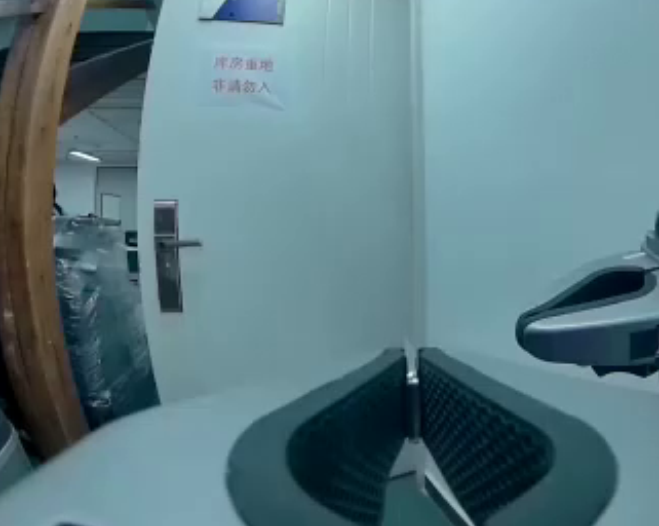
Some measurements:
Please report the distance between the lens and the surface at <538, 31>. Roughly 0.476 m.
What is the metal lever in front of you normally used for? Opening a door
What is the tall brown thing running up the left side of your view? It is a wooden post.
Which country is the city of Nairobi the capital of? Nairobi is the capital of Kenya.
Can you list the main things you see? A door, a handle, a paper sign, a wooden post, plastic-wrapped items, a ceiling light and gripper fingers
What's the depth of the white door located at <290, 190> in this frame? 1.009 m from the camera.
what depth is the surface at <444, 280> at Somewhere near 0.963 m.
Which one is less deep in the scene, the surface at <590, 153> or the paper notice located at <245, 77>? The nearer one is the surface at <590, 153>.
